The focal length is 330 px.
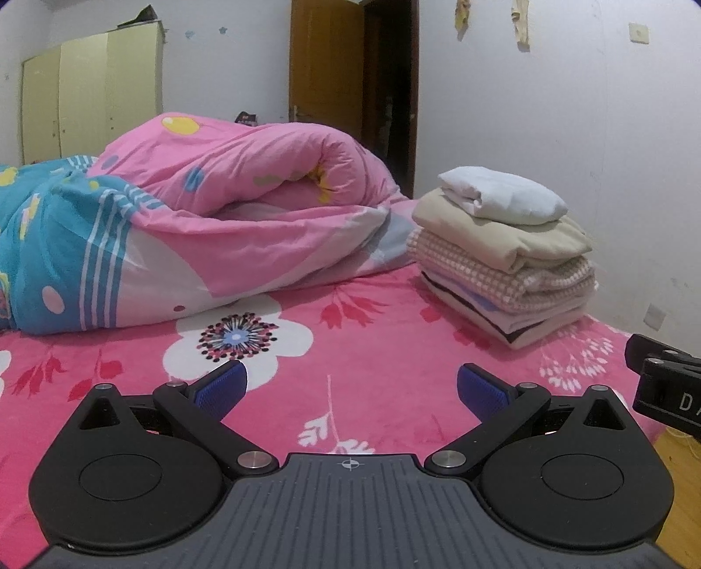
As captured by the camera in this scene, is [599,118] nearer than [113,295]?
No

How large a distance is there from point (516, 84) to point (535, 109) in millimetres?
164

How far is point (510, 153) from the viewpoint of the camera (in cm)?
132.4

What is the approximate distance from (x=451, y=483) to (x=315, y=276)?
0.590 meters

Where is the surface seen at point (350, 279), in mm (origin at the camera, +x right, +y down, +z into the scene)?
(-1, -18, 669)

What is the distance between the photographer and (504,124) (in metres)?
1.299

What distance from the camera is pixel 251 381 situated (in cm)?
41.6

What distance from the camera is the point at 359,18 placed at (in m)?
1.985

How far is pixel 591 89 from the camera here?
33.12 inches

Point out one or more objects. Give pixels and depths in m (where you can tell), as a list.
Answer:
- wardrobe [92,96]
- bed [350,350]: 0.481 m
- folded clothes [504,258]: 0.378 m
- bulky pink quilt [245,188]: 0.599 m

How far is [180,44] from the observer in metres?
1.633

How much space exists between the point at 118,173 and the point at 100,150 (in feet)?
4.785

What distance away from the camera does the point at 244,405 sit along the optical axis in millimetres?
377

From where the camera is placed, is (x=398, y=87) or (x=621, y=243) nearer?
(x=621, y=243)

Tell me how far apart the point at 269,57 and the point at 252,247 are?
7.417 ft

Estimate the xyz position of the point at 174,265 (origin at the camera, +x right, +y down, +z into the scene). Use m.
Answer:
(-0.274, -0.037, 0.458)

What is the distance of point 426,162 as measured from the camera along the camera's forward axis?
74.61 inches

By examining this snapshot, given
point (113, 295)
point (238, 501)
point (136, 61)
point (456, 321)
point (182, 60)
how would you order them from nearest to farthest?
point (238, 501)
point (113, 295)
point (456, 321)
point (136, 61)
point (182, 60)
